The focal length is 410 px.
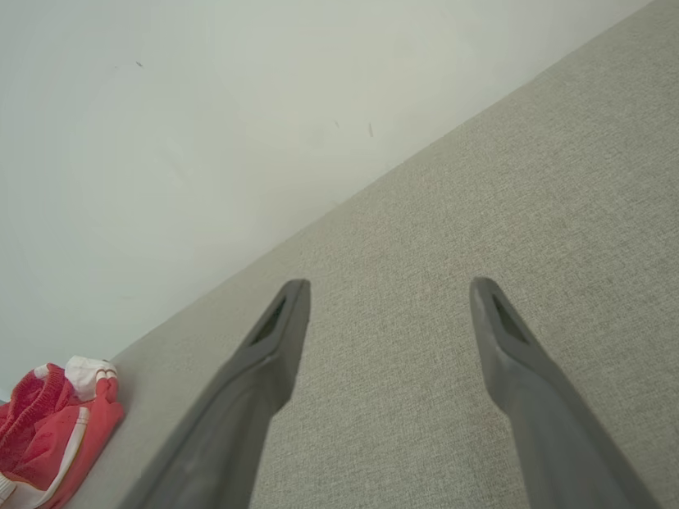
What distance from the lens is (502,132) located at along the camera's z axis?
0.319 m

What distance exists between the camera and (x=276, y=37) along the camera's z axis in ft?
1.610

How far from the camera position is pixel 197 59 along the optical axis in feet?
1.694

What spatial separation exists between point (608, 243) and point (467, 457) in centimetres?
12.7

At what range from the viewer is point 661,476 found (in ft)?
0.421

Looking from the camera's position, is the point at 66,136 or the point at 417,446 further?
the point at 66,136

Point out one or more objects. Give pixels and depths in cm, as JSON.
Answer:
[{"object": "garment", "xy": [18, 452], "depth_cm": 42.3}]

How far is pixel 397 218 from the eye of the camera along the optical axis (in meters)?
0.332

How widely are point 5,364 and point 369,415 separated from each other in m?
0.995

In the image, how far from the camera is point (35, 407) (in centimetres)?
45.7

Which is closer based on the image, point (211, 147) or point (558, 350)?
point (558, 350)

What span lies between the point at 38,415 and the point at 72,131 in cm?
36.2

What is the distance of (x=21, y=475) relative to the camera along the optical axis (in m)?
0.396

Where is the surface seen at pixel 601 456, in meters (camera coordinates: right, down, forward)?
(0.039, 0.031, 0.056)

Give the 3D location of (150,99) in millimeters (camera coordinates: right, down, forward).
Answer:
(-242, -200, 553)

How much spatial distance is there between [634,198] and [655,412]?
11.3 centimetres

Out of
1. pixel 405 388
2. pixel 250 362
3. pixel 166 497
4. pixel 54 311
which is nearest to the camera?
pixel 166 497

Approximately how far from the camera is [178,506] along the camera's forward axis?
2.32 inches
